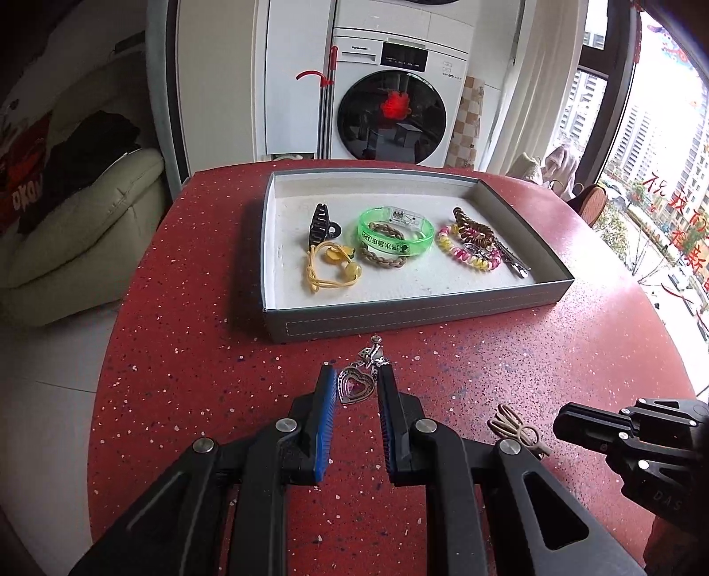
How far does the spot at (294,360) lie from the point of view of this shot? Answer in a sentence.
From where the picture was taken, the spot at (294,360) is about 17.7 cm away.

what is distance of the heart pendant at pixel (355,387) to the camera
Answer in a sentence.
The camera is separated from the heart pendant at pixel (355,387) by 12.9 cm.

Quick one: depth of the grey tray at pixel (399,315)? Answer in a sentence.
The grey tray at pixel (399,315) appears at a camera distance of 18.4 cm.

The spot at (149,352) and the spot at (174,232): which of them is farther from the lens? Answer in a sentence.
From the camera's viewpoint, the farther of the spot at (149,352) and the spot at (174,232) is the spot at (174,232).

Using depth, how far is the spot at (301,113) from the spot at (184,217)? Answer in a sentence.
The spot at (184,217) lies at a distance from the spot at (301,113) of about 97.3 cm.

